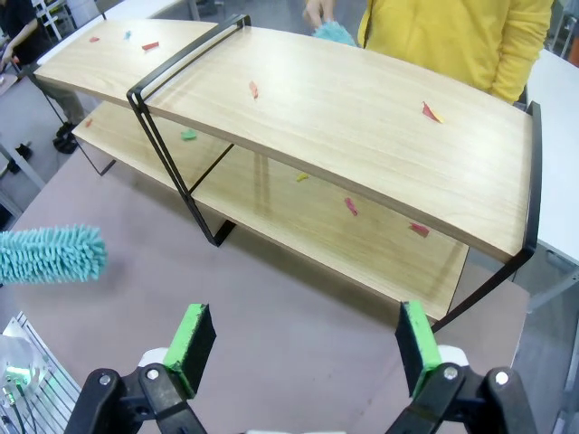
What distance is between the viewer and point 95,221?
739mm

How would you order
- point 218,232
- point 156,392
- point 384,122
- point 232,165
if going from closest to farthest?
point 156,392
point 384,122
point 232,165
point 218,232

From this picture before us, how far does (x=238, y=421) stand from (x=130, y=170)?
68.3cm

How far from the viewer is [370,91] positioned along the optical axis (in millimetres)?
299

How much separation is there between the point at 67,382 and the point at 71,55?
66.6 cm

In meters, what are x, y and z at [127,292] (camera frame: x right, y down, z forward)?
(-0.330, 0.137, 0.631)

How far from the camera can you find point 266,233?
443 millimetres

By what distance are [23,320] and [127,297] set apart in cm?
34.4

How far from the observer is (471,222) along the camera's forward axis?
217 mm

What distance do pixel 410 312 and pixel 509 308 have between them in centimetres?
51.8

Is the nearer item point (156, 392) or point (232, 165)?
point (156, 392)

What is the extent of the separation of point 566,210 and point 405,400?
60.0 cm

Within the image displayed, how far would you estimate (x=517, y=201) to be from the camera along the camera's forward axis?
0.731 ft

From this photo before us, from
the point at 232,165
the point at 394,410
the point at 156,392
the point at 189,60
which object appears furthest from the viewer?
the point at 232,165

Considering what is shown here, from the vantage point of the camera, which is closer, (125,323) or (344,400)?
(344,400)

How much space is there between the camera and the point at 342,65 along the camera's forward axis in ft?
1.073

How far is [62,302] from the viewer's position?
0.650m

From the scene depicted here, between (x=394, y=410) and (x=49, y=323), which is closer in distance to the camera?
(x=394, y=410)

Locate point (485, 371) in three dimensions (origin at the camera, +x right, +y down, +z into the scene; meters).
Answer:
(0.328, 0.235, 0.433)

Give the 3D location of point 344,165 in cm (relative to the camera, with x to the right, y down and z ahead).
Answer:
(4.6, -4.8, 25.1)

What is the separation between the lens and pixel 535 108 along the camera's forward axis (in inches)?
10.45

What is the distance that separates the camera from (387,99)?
291mm

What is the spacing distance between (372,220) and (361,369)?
235 mm
